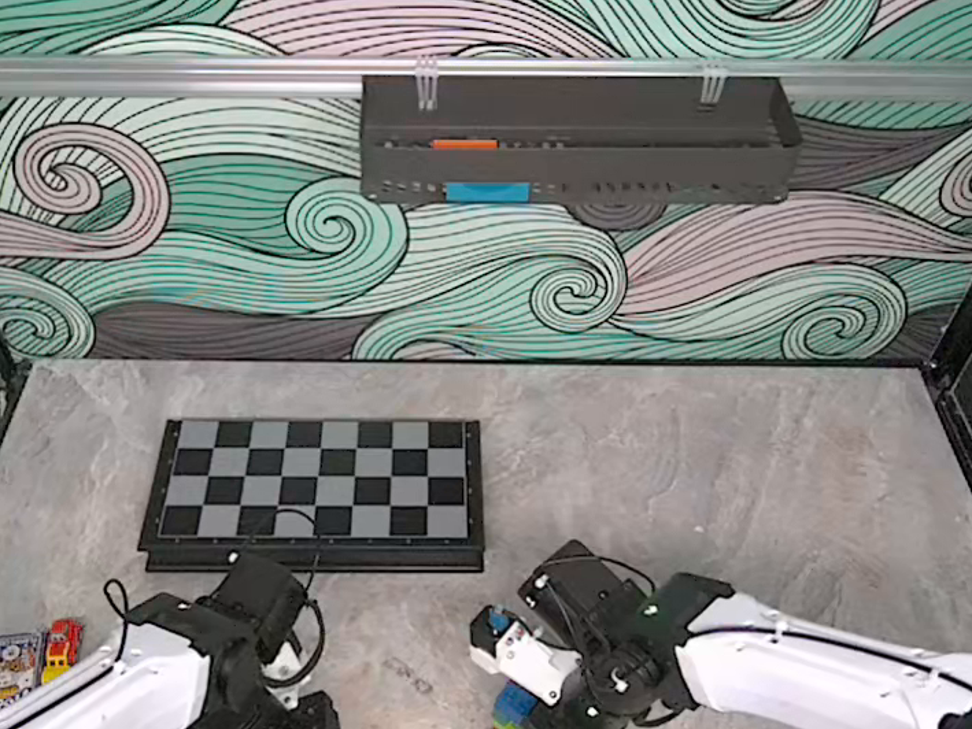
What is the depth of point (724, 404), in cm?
120.8
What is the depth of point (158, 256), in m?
1.16
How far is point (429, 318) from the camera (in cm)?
121.9
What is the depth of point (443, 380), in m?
1.23
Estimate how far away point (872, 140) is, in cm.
104.6
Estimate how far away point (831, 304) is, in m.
1.22
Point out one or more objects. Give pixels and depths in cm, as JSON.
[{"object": "black grey chessboard", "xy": [355, 495], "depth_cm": 106.1}]
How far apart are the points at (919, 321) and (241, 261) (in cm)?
83.5
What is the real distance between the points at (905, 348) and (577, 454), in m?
0.47
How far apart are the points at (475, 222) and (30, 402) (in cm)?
57.4
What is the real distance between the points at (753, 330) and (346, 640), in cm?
64.7
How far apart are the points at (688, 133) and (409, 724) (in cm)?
62.3
